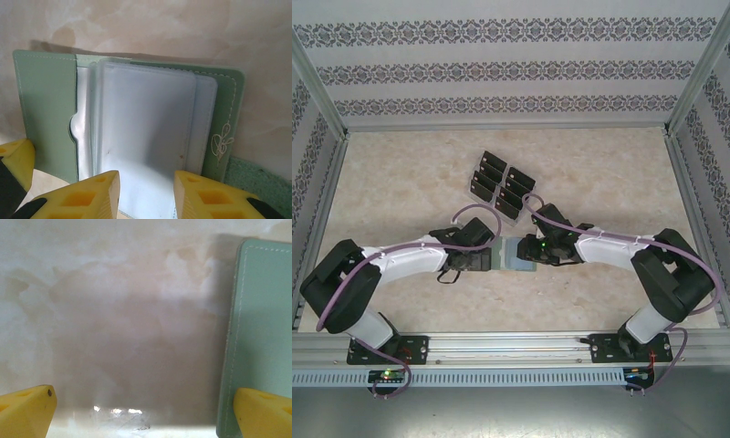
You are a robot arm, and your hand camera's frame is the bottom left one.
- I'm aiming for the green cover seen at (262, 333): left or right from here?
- right
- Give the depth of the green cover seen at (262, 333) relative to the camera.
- 9.2 centimetres
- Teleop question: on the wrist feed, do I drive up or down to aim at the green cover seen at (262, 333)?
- up
